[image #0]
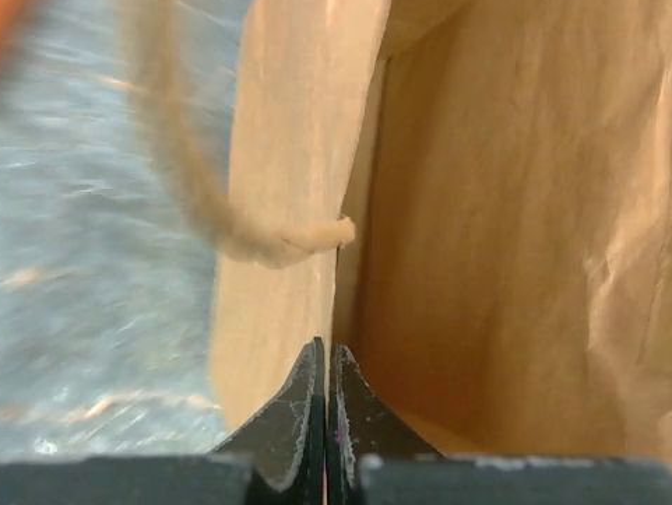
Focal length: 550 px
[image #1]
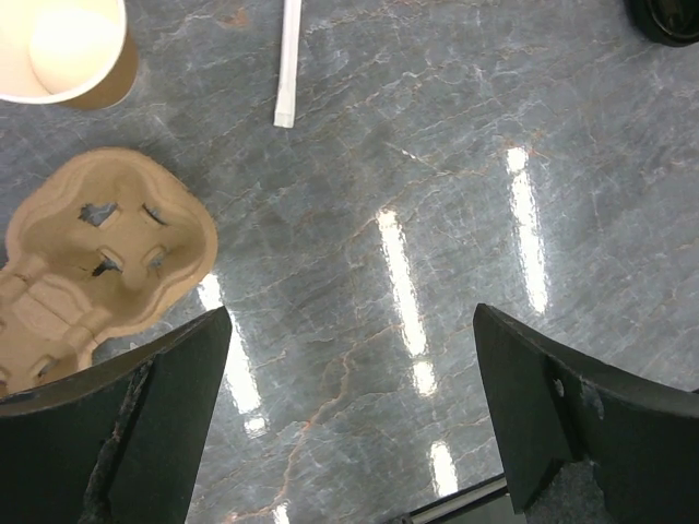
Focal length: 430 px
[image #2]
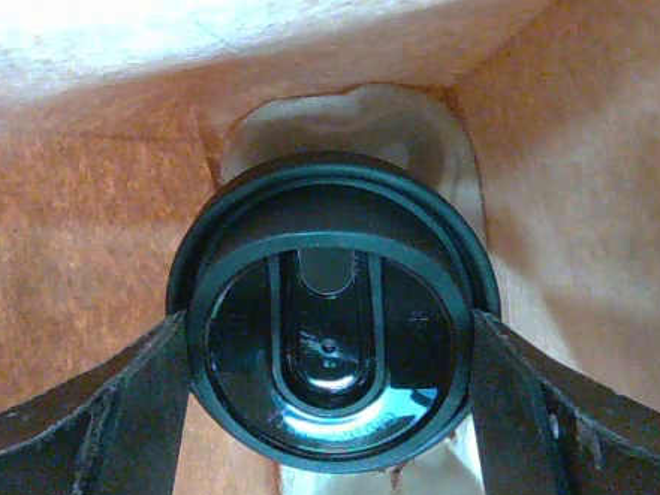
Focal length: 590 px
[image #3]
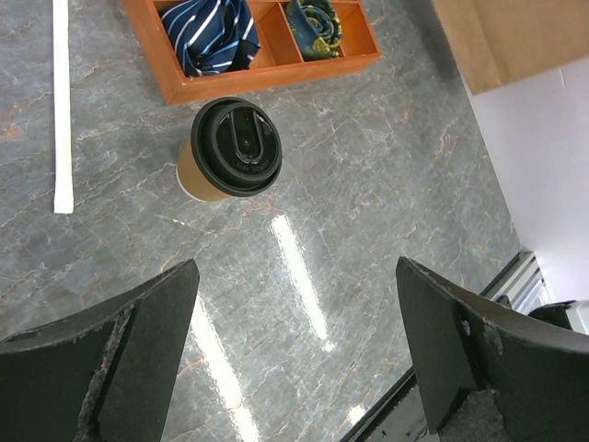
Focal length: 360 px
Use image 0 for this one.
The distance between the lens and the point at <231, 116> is 0.490 meters.
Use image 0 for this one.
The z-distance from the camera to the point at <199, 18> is 0.489 meters.
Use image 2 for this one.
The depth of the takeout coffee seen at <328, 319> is 0.152 meters.
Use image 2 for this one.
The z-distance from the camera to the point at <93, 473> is 0.080 meters.
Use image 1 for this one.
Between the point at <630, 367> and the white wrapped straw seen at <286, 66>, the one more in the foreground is the white wrapped straw seen at <286, 66>.
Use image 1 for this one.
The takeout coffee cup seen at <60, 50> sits 0.272 meters from the camera.
